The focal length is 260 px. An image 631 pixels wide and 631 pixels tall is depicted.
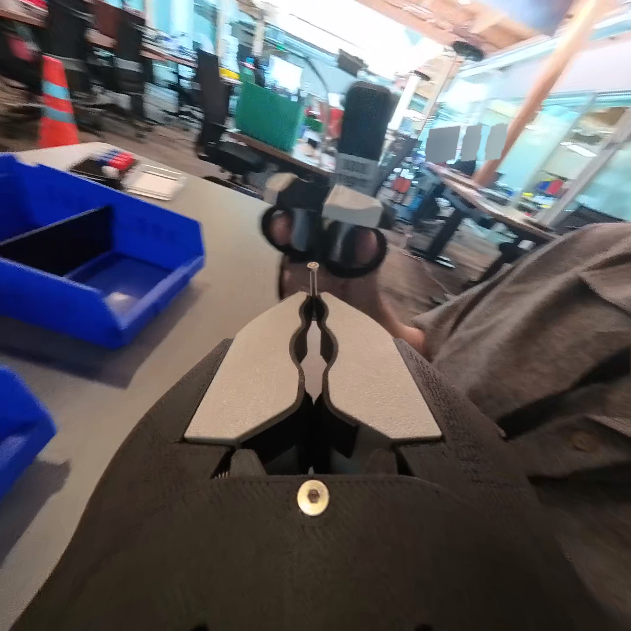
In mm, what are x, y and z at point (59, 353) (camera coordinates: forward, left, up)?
(300, 289, -43)

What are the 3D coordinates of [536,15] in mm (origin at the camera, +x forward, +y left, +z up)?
(2919, -2440, 3310)

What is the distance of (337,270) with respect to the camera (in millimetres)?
193

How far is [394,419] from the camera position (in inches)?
2.66

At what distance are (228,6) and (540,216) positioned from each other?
21.541 feet

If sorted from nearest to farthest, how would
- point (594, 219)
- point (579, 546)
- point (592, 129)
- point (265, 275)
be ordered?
point (579, 546)
point (265, 275)
point (594, 219)
point (592, 129)

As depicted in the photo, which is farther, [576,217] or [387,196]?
[387,196]

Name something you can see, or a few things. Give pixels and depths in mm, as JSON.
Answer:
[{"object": "grey table", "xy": [218, 307], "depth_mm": 437}, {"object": "slender metal screw", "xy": [313, 278], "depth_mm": 129}, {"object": "blue bin", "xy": [102, 259], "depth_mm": 428}]

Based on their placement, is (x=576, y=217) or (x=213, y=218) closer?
(x=213, y=218)

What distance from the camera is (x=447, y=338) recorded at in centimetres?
36.4

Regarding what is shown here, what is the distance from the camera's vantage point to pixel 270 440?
0.067 metres

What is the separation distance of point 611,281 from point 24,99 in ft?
14.421

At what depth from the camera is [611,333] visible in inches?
7.67

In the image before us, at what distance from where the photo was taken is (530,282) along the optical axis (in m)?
0.281

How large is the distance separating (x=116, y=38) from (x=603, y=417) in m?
4.148

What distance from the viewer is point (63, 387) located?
27.5 cm

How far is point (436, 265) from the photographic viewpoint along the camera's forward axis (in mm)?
3182
